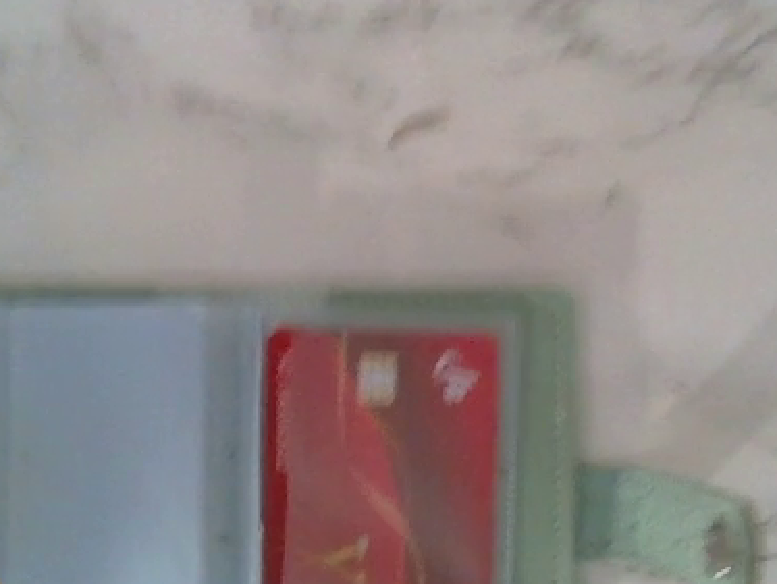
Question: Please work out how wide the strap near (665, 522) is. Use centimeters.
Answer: 2.2 centimeters.

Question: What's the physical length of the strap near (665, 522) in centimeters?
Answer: 4.1 centimeters.

